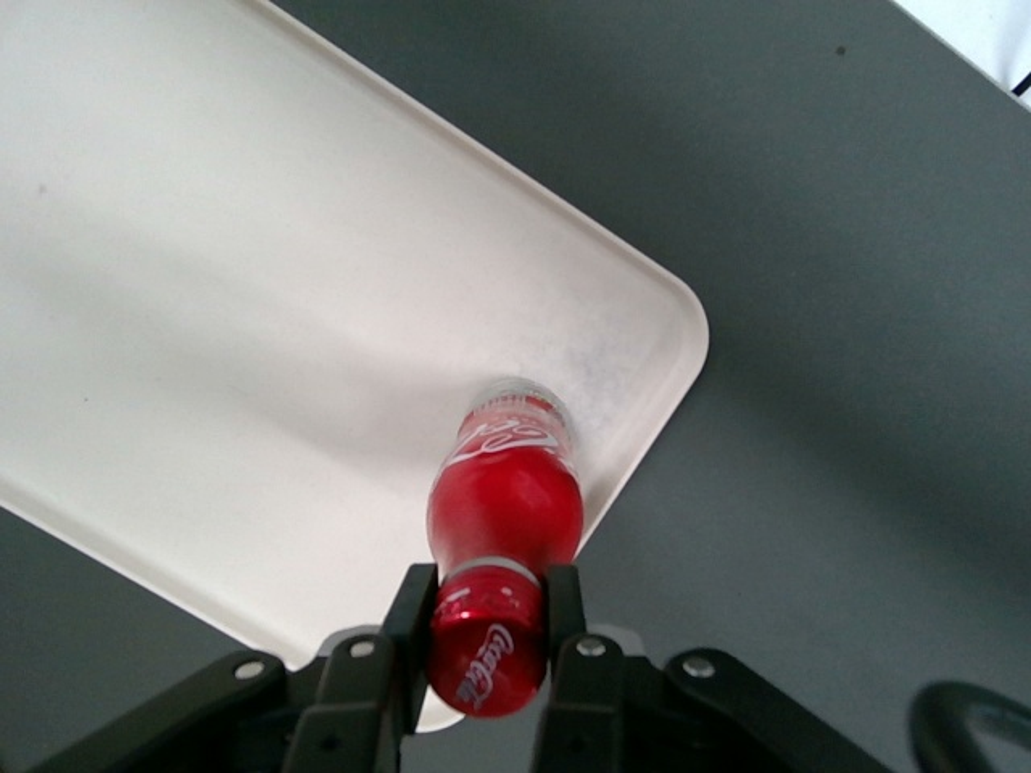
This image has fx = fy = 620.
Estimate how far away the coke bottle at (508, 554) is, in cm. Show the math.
Real size ≈ 3.7 cm
Edge pixels: (432, 554), (574, 554)
Size in the image = 574 - 432 = 142 px
Depth = focal length × real size / size in the image = 620 × 3.7 / 142 = 16.2 cm
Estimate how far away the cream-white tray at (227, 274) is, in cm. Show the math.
Real size ≈ 27.5 cm
Edge pixels: (100, 561), (410, 97)
Size in the image = √((410 - 100)² + (561 - 97)²) = 558 px
Depth = focal length × real size / size in the image = 620 × 27.5 / 558 = 30.6 cm
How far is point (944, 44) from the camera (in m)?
0.311
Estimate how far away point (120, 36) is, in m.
0.284
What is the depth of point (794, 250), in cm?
31.6
